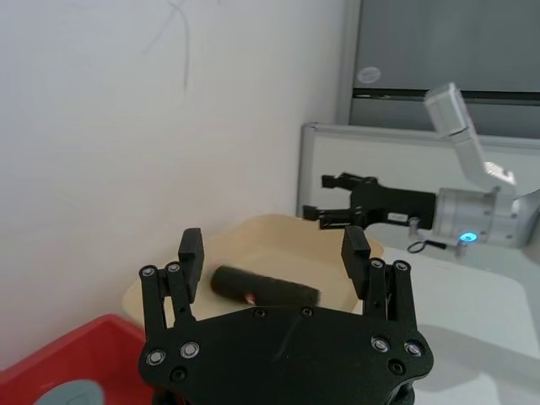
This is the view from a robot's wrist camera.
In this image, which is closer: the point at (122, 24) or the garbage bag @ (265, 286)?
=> the point at (122, 24)
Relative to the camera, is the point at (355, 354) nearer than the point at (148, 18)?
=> yes
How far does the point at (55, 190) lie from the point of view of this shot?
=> 14.1in
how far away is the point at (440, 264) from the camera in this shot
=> 23.8in
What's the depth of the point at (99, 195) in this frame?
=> 15.8in
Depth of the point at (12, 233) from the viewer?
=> 12.9in
